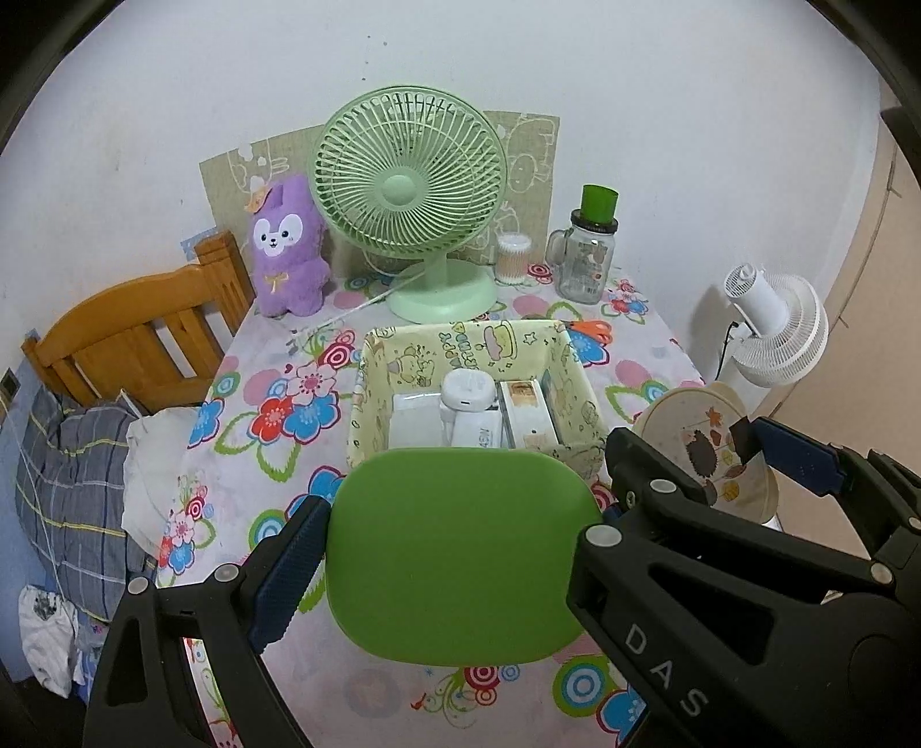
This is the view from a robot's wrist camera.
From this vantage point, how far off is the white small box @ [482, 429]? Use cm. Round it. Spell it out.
Thirty-three centimetres
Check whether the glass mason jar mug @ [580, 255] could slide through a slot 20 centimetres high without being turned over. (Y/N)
Y
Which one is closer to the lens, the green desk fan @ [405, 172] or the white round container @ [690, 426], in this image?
The white round container
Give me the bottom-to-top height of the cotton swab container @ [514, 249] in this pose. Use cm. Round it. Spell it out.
Seven centimetres
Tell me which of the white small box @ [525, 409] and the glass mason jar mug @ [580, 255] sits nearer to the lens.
The white small box
